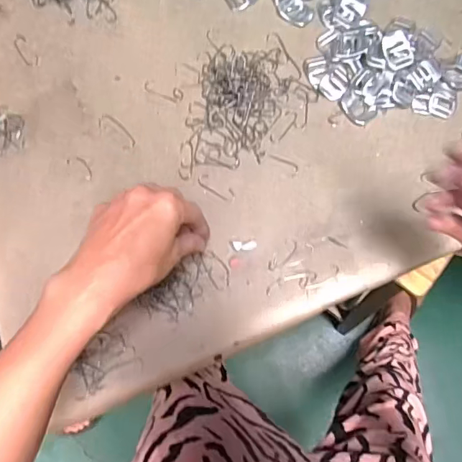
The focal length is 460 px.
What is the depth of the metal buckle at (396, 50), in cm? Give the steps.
Endpoints: (391, 31), (405, 67)
Actual span ≈ 4.1 cm
Span in pixels = √((405 - 391)² + (67 - 31)²) = 39 px
Distance from the camera = focal length × actual span / span in pixels = 460 × 4.1 / 39 = 48.4 cm
